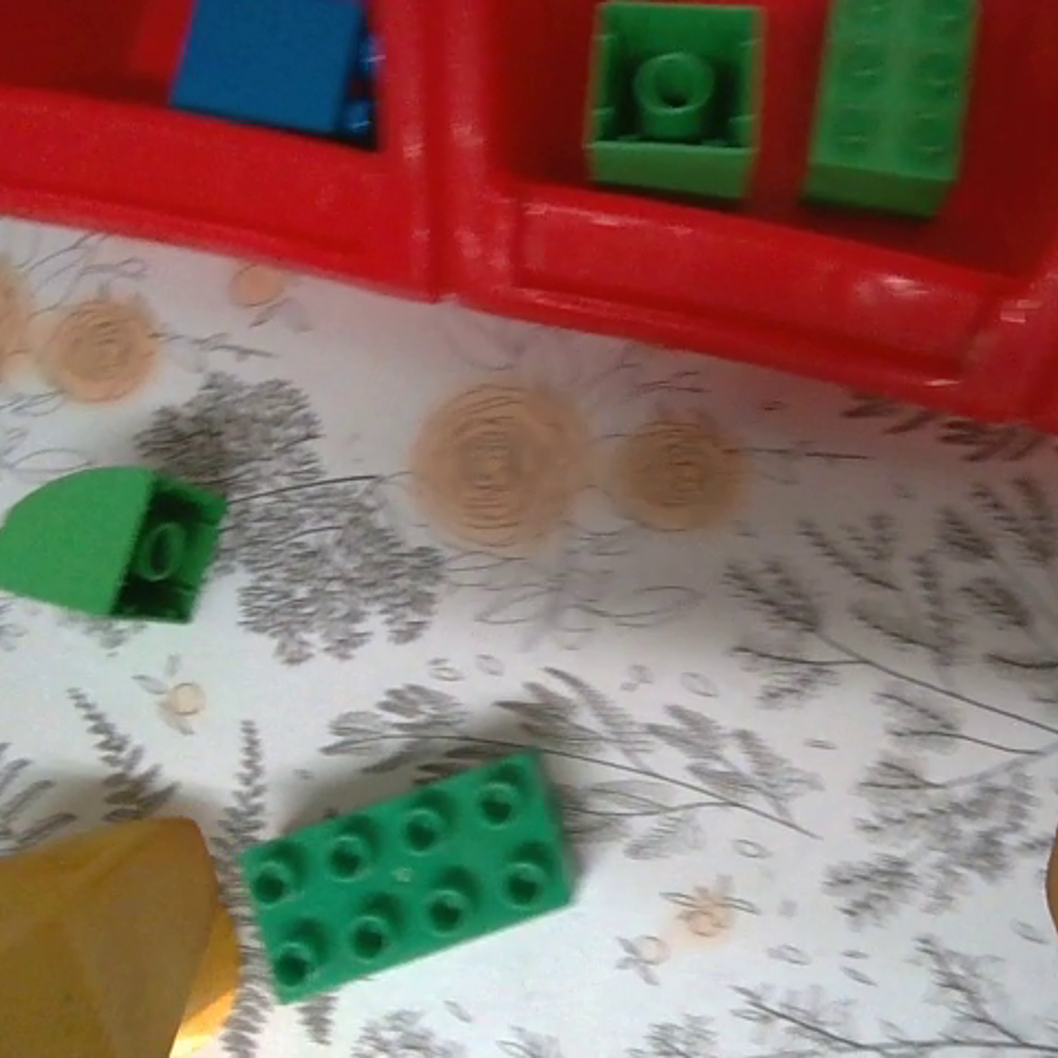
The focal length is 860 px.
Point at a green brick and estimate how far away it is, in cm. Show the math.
Position in the image: (406, 871)
Edge pixels: (260, 928), (561, 822)
Apparent span = sqrt((561 - 260)^2 + (928 - 822)^2) = 319 px
Real span ≈ 6.4 cm
Distance = focal length * real span / apparent span = 860 * 6.4 / 319 = 17.3 cm
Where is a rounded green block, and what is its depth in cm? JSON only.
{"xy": [109, 538], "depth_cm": 17.4}
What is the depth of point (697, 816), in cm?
19.0
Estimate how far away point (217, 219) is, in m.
0.181
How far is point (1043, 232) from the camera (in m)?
0.154
